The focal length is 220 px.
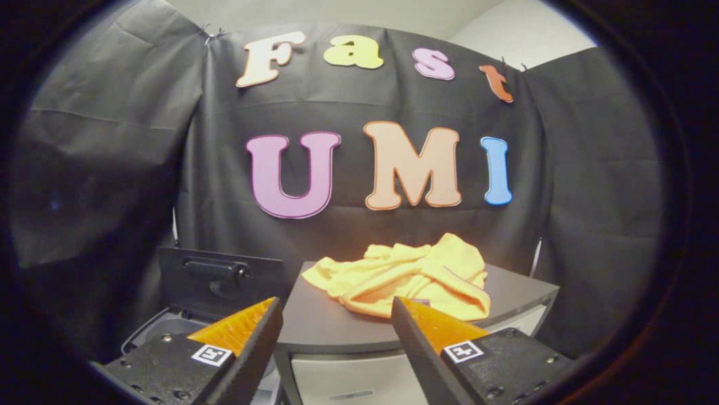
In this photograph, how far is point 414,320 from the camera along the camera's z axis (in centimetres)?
10.8

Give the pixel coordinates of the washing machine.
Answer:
[172,328]

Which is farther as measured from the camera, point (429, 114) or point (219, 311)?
point (429, 114)

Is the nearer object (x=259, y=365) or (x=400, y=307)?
(x=259, y=365)

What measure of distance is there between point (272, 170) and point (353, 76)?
1.551ft

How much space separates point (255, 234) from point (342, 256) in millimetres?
290

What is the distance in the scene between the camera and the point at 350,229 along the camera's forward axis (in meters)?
0.678

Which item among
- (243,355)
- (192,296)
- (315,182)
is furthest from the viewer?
(315,182)

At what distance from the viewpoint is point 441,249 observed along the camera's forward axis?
36.5 cm

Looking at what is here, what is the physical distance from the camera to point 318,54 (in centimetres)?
65.9

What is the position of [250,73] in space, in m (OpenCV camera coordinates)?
(-0.391, -0.558, 0.627)

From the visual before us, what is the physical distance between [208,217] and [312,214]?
0.368 metres

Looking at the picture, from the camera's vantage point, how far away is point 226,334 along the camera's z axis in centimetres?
7.7

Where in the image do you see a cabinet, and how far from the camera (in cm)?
(337, 322), 19.2 cm

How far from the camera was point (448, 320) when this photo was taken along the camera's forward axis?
0.340 feet

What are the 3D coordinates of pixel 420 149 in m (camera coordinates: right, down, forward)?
(0.199, -0.196, 0.690)

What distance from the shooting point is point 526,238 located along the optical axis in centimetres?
73.1

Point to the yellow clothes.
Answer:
[407,278]

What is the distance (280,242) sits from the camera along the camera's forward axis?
66.4cm

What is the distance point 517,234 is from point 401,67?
0.868 m
